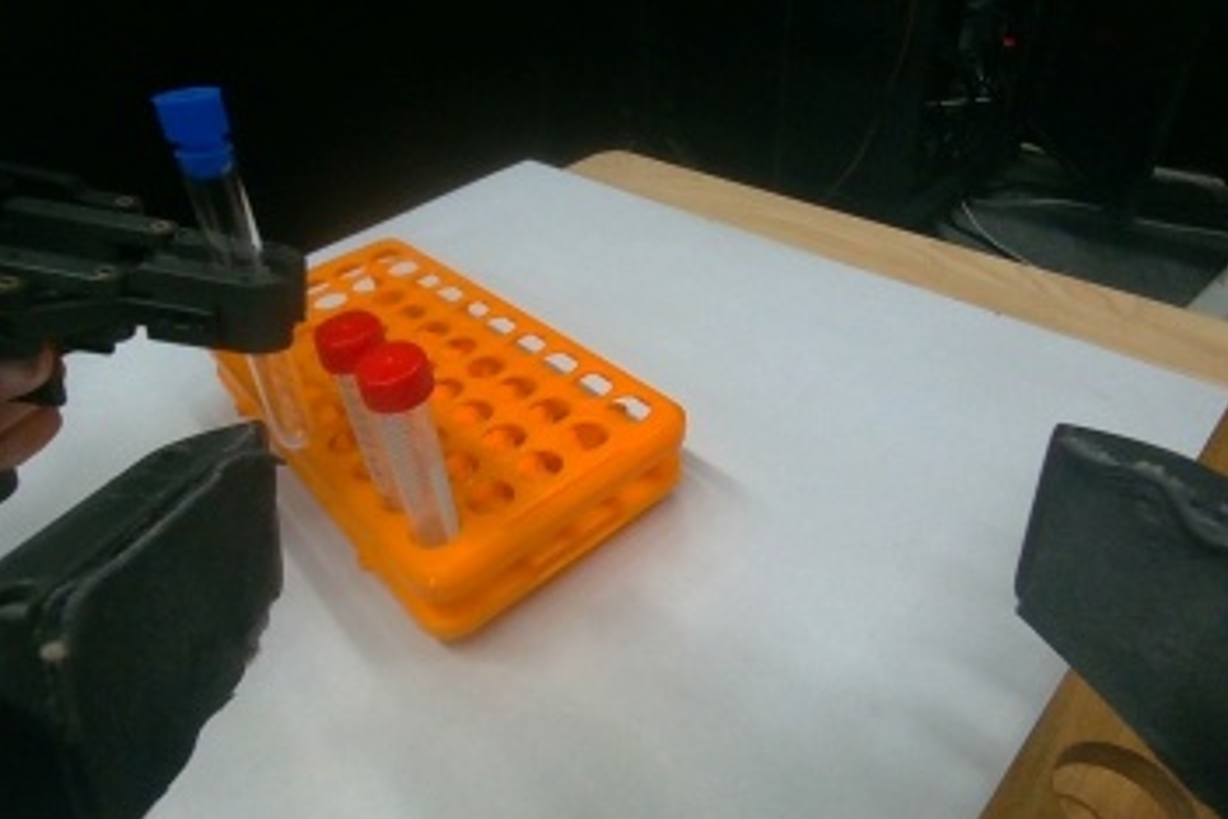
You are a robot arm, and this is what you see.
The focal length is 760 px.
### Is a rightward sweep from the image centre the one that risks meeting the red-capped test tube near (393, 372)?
No.

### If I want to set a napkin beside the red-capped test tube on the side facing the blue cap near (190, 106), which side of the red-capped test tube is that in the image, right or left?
Left.

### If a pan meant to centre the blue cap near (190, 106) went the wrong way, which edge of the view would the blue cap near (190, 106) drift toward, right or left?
Left.

